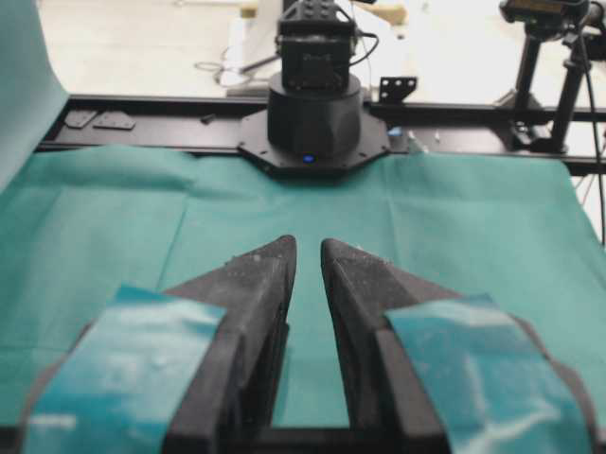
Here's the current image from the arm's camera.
From the viewpoint of this photo, the surface at (418, 223) is 0.69 m away.
From the viewpoint of this photo, the surface at (386, 237) is 0.66 m away.
From the viewpoint of this photo, the surface at (257, 63) is 2.93 m away.
From the viewpoint of this photo, the surface at (298, 162) is 0.77 m away.
From the viewpoint of this photo, the surface at (575, 128) is 0.91 m away.
From the viewpoint of this photo, the surface at (601, 229) is 0.69 m away.
The surface at (350, 176) sits 0.77 m from the camera.
Taking depth into account, the surface at (418, 223) and the surface at (350, 176) are 0.13 m apart.
